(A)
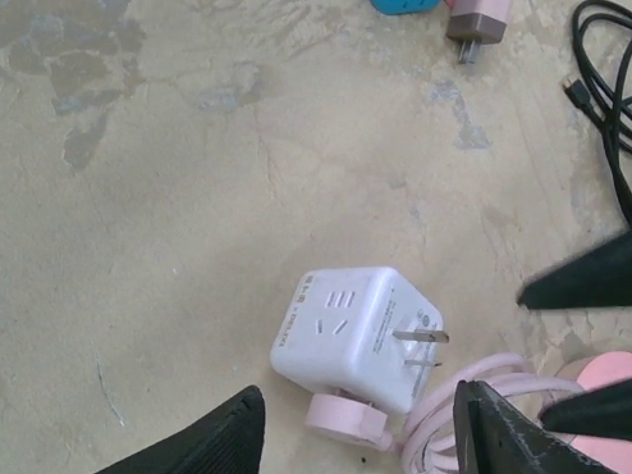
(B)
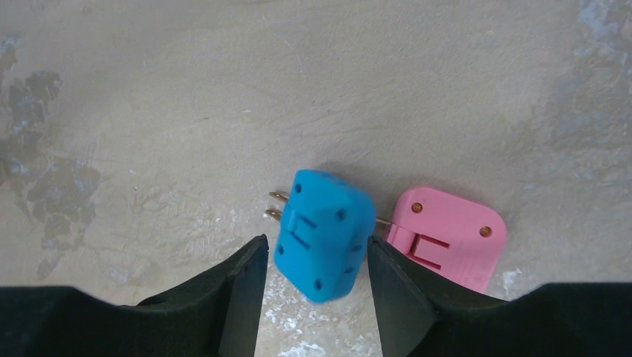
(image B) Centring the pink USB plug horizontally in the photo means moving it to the left.
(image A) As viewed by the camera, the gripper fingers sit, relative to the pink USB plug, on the left.
